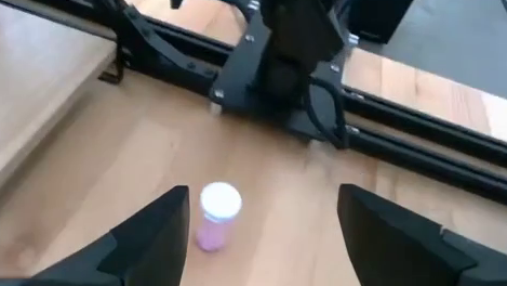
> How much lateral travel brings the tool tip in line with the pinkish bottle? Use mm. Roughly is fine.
left by 25
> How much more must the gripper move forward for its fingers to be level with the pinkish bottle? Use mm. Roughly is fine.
109
